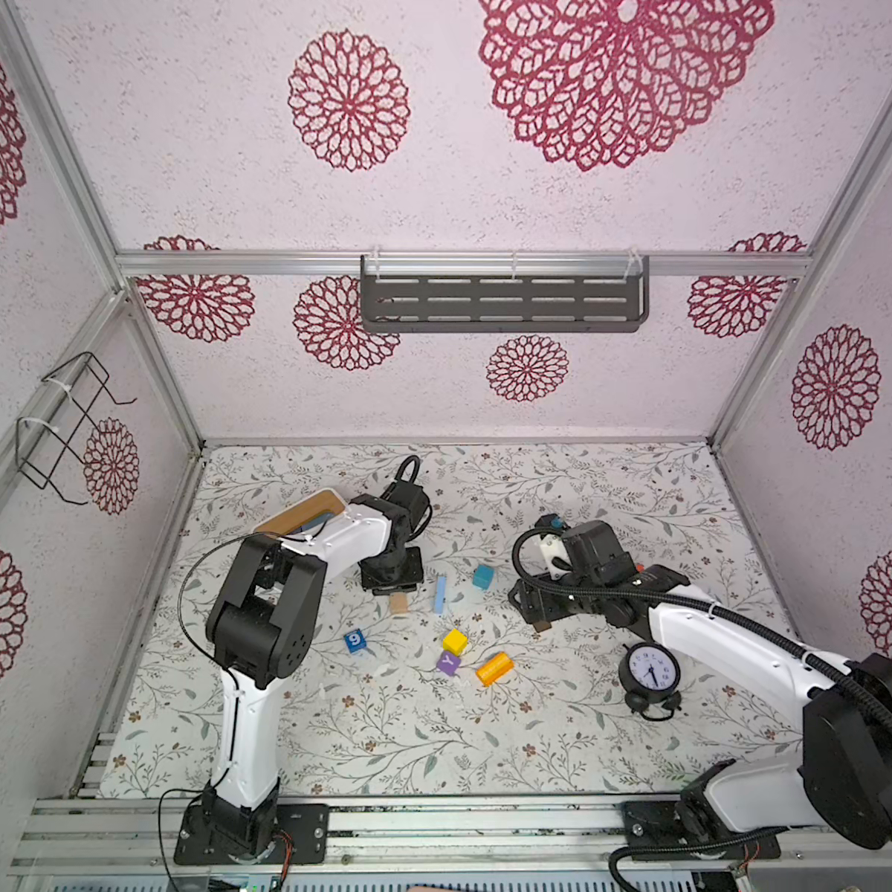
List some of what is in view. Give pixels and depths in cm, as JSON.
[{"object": "yellow wooden cube", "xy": [456, 643], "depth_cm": 91.6}, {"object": "purple letter Y cube", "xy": [447, 662], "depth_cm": 90.3}]
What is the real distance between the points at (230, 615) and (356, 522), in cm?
18.6
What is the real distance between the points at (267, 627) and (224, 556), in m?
0.557
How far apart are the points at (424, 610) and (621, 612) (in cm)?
42.8
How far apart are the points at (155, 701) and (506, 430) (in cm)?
86.7
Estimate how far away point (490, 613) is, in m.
0.974
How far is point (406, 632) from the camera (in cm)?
94.8
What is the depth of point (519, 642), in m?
0.938
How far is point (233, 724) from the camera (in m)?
0.596
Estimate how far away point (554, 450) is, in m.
1.229
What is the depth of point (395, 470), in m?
1.192
